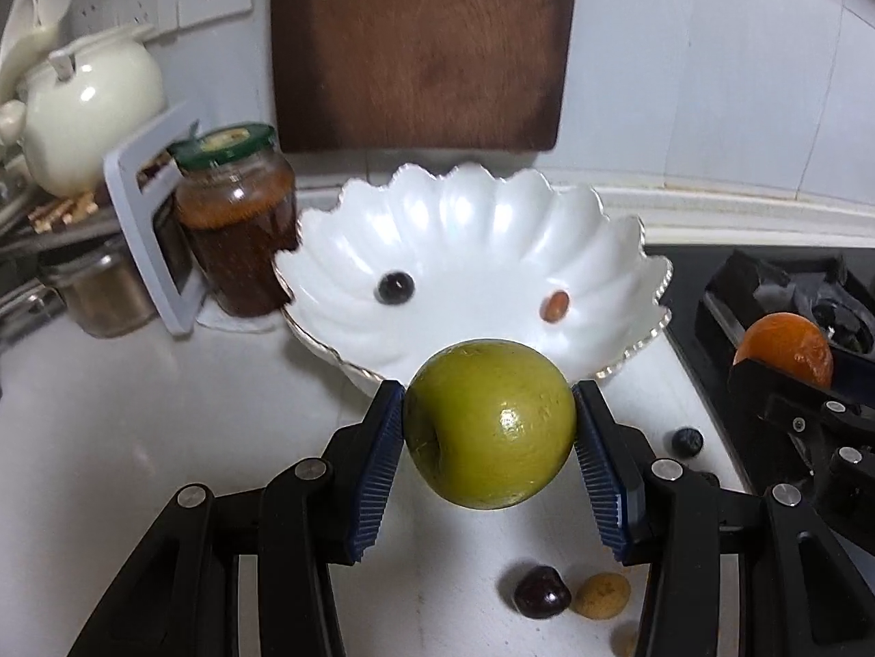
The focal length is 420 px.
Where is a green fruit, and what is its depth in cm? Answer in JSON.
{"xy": [490, 411], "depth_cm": 9.4}
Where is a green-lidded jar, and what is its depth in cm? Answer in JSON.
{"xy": [236, 192], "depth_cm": 25.2}
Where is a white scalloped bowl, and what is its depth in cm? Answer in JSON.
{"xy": [482, 245], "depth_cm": 39.9}
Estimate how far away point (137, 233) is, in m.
0.210
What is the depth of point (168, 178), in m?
0.255
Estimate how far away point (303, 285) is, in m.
0.271
